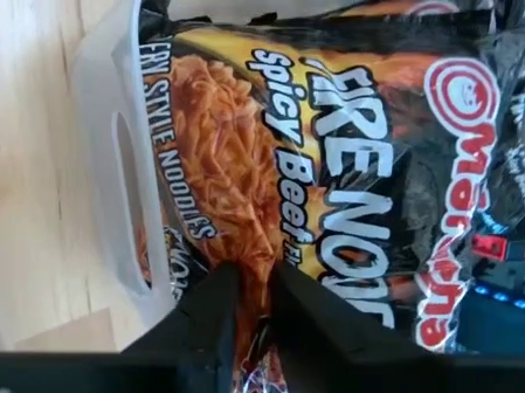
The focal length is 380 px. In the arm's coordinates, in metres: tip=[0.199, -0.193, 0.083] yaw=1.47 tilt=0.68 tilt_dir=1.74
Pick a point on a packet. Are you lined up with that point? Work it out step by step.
Packet: at (324, 123)
Where the gripper would land if it went straight down: (128, 224)
Error right in the image ~ 0.011 m
Error up in the image ~ 0.043 m
Image right, in the arm's axes = (cos(yaw), sin(yaw)) = (cos(1.47), sin(1.47)) = (0.101, 0.995)
Image up, in the arm's axes = (-sin(yaw), cos(yaw)) = (-0.995, 0.101)
Move = error right * image right + error up * image up = 0.011 * (0.101, 0.995) + 0.043 * (-0.995, 0.101) = (-0.042, 0.015) m
Target = tip + move = (0.199, -0.193) + (-0.042, 0.015) = (0.157, -0.178) m
Length of the move = sqrt((-0.042)**2 + 0.015**2) = 0.045 m
Lined up (within 0.02 m)? 0.045 >= 0.02, so no
